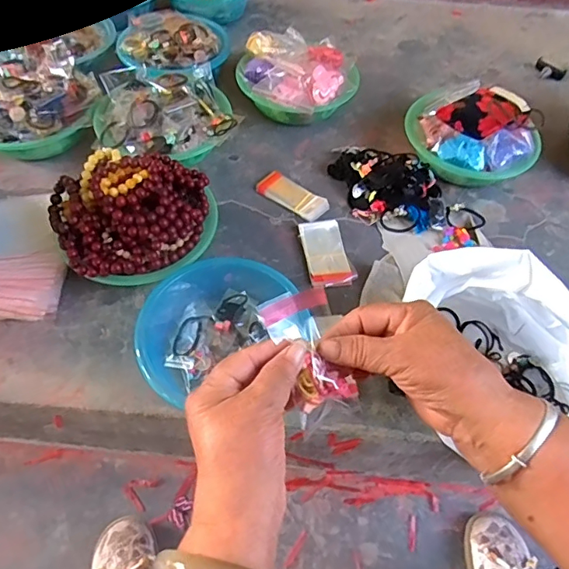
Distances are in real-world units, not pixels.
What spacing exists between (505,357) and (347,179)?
16.08 inches

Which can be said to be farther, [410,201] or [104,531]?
[410,201]

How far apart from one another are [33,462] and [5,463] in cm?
4.6

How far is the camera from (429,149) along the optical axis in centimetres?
88.3

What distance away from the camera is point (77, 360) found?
695mm

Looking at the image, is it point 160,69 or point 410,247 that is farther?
point 160,69

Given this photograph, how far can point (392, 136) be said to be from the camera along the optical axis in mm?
1004

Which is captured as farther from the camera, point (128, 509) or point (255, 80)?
point (255, 80)

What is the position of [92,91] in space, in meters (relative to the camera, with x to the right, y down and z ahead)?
(-0.360, -0.361, 0.918)

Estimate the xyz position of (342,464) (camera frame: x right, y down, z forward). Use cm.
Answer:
(8.9, 27.8, 75.9)

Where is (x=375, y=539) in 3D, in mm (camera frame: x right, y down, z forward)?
(138, 388, 749)

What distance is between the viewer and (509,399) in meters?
0.296

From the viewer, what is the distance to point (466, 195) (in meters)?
0.917

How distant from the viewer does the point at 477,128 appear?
2.618ft

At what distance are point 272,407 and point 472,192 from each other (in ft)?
2.517

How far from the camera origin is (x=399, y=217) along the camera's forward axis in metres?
0.863

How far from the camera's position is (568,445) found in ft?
0.944

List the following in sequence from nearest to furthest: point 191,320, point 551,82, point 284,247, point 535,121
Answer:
point 191,320, point 284,247, point 535,121, point 551,82

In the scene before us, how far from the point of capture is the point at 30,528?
0.740m

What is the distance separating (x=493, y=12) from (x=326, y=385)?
1.395 metres

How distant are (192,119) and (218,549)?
2.477 feet

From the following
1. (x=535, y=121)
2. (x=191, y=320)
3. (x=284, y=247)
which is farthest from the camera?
(x=535, y=121)
